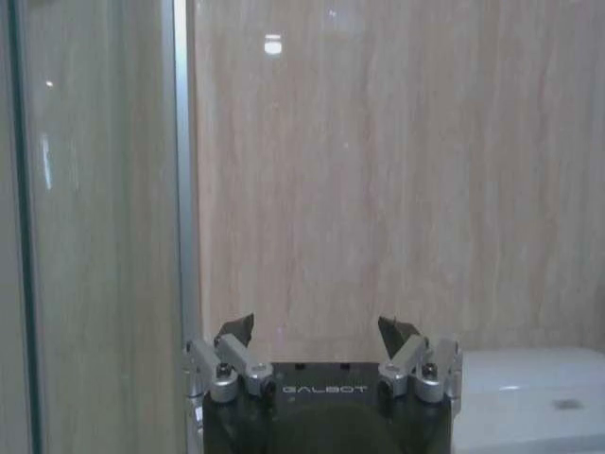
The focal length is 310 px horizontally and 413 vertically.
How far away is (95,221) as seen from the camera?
605 mm

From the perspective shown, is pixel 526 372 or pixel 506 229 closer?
pixel 526 372

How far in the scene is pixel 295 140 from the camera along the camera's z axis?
651 mm

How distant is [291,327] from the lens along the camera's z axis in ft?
2.179

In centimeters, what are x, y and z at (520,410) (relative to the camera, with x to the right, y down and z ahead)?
(31.8, 19.4, 44.7)

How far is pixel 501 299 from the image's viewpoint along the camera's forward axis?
0.698 meters

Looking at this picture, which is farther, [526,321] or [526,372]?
[526,321]

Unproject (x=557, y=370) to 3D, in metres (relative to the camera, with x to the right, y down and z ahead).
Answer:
(0.448, 0.179, 0.537)

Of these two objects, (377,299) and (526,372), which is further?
(377,299)

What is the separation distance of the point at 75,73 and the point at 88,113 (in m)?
0.062

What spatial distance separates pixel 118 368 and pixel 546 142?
986 millimetres

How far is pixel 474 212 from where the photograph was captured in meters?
0.681

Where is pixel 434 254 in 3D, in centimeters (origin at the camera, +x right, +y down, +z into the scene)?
(29.0, 3.4, 68.0)

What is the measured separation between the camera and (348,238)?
0.665 meters

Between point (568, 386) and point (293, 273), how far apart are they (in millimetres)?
496

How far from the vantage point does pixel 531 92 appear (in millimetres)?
673

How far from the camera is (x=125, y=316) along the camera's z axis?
606 millimetres

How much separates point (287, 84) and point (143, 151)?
30.7 cm

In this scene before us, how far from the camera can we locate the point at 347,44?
0.648m

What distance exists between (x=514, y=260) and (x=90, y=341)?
92.0 cm

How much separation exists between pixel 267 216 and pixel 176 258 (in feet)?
0.634
